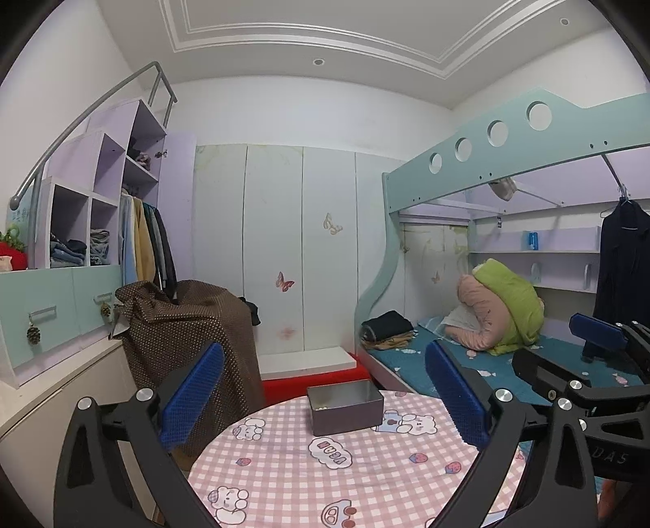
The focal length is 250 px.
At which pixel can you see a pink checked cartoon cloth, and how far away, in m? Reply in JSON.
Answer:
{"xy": [366, 467], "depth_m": 0.324}

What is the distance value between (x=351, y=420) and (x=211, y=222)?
152.7 centimetres

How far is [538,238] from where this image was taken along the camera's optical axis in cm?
135.1

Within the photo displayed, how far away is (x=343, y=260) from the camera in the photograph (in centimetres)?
180.5

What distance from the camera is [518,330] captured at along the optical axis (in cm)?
119.5

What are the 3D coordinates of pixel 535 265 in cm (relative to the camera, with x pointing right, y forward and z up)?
(148.6, 134.0, 4.7)

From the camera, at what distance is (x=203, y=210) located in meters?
1.530

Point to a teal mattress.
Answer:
[508,366]

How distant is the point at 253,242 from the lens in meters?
1.639

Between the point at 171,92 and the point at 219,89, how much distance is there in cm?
41.3

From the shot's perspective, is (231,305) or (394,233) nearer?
(231,305)

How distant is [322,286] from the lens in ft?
5.830

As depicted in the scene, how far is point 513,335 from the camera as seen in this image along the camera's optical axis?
1.210 m

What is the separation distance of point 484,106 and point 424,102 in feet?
2.087

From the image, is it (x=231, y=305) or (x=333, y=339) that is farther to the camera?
(x=333, y=339)

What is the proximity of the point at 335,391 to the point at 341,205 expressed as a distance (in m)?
1.476

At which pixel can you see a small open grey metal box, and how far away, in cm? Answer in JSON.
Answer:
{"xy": [345, 408], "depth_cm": 42.7}

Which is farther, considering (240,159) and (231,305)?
(240,159)

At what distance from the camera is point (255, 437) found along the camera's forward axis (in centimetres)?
40.8

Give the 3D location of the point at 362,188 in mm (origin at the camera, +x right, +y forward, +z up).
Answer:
(272, 1824, 632)
